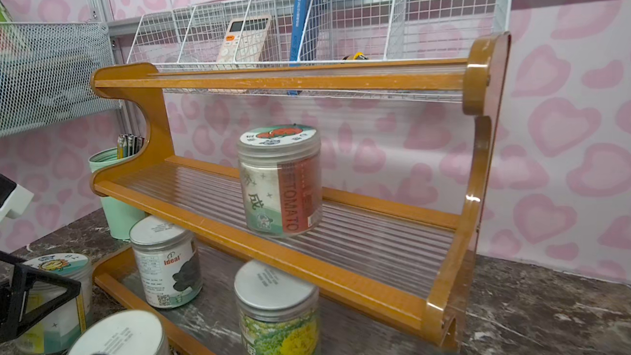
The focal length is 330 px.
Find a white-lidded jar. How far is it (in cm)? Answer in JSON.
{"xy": [162, 243], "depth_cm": 41.7}
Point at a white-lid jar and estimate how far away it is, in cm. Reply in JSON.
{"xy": [278, 301], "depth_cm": 29.8}
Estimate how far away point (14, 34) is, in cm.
60.8
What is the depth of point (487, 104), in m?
0.196
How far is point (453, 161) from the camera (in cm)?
53.3
